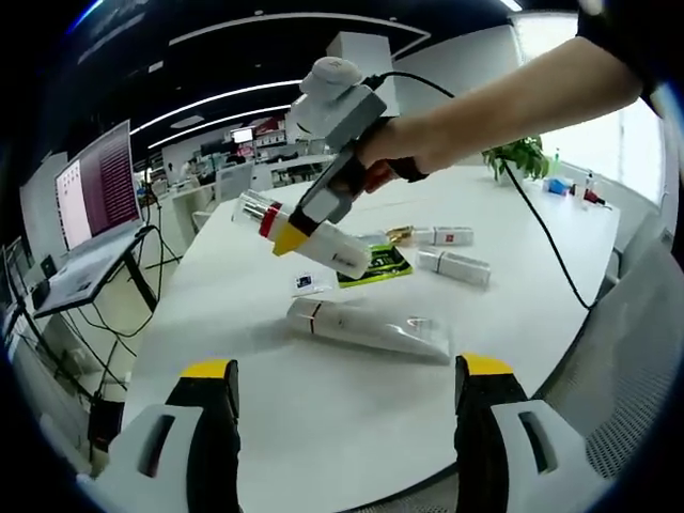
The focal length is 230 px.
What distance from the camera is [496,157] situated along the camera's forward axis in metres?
0.819

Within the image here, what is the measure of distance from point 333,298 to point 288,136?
610.6cm

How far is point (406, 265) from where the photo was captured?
14.13 inches

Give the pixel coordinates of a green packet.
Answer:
[376, 265]

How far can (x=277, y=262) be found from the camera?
1.366 ft

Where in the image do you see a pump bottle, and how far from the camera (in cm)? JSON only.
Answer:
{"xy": [340, 253], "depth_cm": 25.6}

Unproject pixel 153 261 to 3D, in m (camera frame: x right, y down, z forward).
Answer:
(-2.390, 0.069, 2.039)

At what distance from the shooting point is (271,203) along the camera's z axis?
9.70 inches

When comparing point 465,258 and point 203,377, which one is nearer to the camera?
point 203,377

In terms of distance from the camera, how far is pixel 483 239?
0.415 meters

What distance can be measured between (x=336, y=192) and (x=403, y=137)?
0.244ft

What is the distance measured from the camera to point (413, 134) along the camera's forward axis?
16.1 centimetres

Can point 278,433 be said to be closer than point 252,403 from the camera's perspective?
Yes

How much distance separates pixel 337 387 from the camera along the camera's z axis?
19.4 centimetres

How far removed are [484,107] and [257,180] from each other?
2435 mm

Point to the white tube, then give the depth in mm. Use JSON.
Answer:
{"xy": [369, 326], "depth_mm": 231}

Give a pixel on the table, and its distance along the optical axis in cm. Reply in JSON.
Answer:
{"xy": [321, 428], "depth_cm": 15.6}

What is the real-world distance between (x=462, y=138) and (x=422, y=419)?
9.64 inches

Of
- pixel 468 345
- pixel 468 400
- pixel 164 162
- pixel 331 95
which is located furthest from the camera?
pixel 164 162

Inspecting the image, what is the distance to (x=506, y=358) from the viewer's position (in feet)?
0.600

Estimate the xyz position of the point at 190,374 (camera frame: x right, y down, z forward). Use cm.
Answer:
(-6.8, 5.2, 7.1)
